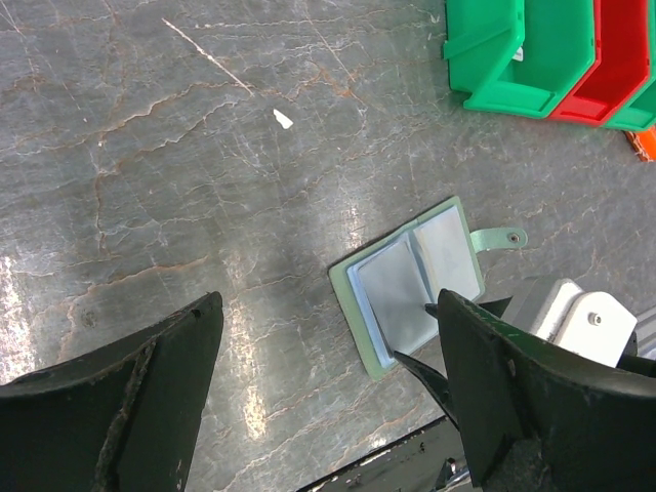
Relative to my fingertips, how far to the side is the green bin located at 493,67? Report lengths in centimetres.
=> It's 13.3 centimetres to the right.
How far forward is the green bin located at 493,67, measured from the fingertips along where the gripper points? Report lengths in centimetres.
=> Looks like 24.1 centimetres.
